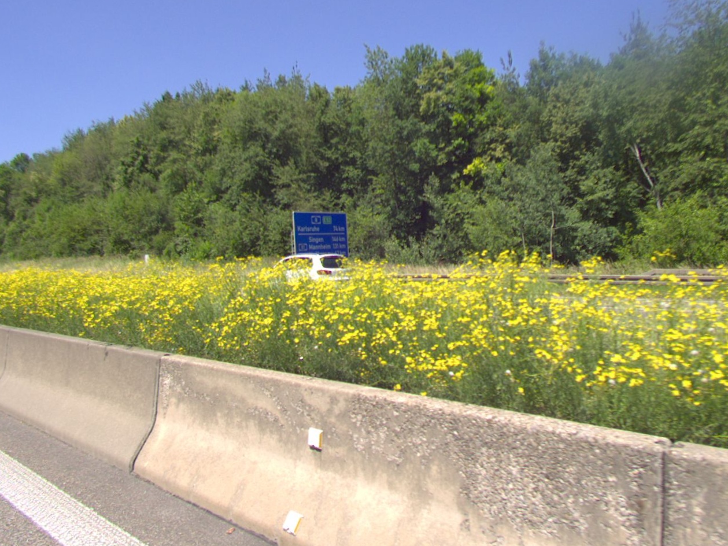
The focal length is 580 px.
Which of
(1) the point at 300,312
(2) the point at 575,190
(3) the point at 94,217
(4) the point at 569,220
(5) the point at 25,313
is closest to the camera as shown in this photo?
(1) the point at 300,312

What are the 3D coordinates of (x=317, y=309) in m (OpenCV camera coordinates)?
(-0.31, 0.23, 3.87)

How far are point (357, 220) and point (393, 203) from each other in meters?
4.75

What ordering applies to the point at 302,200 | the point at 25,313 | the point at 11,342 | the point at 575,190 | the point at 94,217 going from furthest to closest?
the point at 94,217, the point at 302,200, the point at 575,190, the point at 25,313, the point at 11,342

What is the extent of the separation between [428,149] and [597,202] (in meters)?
13.0

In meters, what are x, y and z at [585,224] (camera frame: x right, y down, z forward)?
(13.58, -2.91, 35.25)

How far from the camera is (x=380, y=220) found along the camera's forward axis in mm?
50350

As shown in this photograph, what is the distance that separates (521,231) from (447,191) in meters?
7.92

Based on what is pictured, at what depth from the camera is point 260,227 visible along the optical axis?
1845 inches

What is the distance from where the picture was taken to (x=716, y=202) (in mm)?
28037

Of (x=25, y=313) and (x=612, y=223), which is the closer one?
(x=25, y=313)

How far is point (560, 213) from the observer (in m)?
33.8

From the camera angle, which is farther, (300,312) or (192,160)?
(192,160)

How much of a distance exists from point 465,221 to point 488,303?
36.2 m

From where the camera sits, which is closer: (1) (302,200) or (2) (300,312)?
(2) (300,312)

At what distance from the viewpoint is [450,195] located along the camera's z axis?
43.2m

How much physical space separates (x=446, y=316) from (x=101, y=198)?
3371 inches

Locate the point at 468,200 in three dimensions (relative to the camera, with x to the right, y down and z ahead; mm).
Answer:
(7551, -5144, 41802)

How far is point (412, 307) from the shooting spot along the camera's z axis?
11.3 feet

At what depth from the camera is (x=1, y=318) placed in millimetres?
7204

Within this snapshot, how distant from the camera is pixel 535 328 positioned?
2.91 m

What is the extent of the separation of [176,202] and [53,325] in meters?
59.7

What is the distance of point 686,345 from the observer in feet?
8.24
